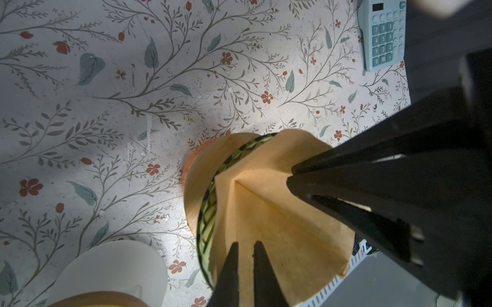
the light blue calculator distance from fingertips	44.1 centimeters
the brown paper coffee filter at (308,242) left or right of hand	right
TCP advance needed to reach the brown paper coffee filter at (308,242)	2.3 centimeters
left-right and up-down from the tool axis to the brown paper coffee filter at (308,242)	right 4.6 centimeters; down 2.2 centimeters
